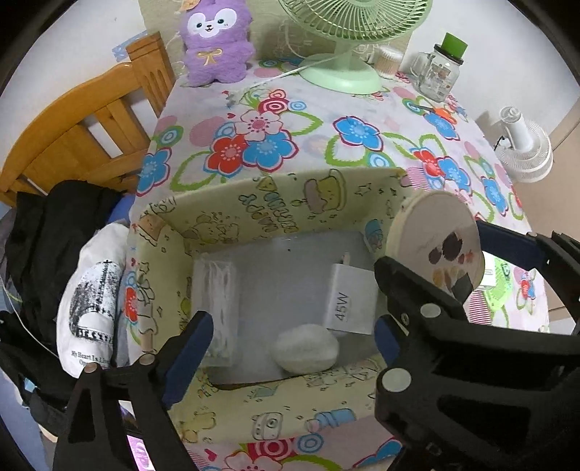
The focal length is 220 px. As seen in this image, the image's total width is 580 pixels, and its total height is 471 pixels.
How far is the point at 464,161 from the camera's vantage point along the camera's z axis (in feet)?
0.955

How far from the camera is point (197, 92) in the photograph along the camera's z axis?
0.317 metres

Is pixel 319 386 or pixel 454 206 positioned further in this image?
pixel 319 386

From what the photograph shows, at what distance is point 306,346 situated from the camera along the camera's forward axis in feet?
0.550

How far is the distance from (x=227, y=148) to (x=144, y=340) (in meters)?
0.254

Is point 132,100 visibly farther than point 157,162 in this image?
Yes

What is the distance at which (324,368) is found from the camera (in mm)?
171

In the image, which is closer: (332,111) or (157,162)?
(157,162)

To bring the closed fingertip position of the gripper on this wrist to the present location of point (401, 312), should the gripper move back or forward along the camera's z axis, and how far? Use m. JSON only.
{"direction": "back", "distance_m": 0.058}

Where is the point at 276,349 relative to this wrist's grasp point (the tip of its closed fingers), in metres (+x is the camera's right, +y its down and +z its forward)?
(-0.013, 0.045, 0.040)

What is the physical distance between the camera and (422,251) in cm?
10.0

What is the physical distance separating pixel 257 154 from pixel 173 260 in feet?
0.588

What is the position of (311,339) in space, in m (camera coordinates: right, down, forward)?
(0.016, 0.069, 0.168)

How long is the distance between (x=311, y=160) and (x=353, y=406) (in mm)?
263

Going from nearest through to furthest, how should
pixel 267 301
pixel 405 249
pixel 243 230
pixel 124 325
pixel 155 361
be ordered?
pixel 155 361 → pixel 405 249 → pixel 243 230 → pixel 267 301 → pixel 124 325

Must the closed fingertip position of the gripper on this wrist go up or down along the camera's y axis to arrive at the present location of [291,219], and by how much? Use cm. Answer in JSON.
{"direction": "up", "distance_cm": 6.2}

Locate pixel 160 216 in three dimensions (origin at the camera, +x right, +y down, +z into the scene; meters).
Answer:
(-0.093, -0.025, 0.136)

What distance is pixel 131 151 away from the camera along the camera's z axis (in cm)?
47.7

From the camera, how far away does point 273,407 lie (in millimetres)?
115

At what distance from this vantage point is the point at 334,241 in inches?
8.79

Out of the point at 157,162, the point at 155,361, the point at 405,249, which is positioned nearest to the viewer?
the point at 155,361

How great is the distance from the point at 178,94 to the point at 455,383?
521 mm

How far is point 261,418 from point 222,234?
0.142m

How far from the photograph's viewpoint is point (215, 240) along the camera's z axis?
189mm

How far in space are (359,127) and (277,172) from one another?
15.6cm

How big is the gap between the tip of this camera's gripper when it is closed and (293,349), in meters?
0.057

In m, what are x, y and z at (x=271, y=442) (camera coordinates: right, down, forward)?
(-0.021, 0.194, 0.165)
